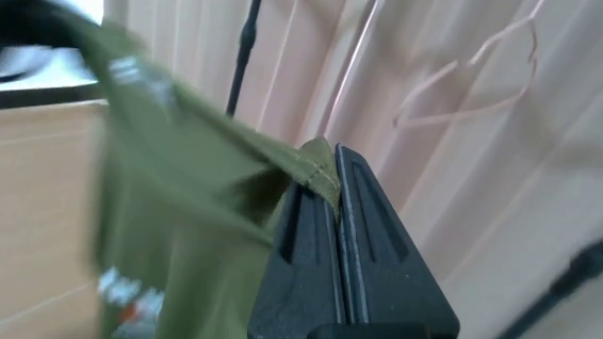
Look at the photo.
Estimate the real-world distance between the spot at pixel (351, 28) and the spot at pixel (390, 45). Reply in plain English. Estimated: 4in.
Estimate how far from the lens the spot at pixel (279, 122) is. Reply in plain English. 40in, roughly.
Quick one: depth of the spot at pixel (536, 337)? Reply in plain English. 33in or so.
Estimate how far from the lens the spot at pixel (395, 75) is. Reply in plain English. 31in from the camera.
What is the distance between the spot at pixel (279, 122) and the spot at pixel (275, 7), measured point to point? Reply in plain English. roughly 12in
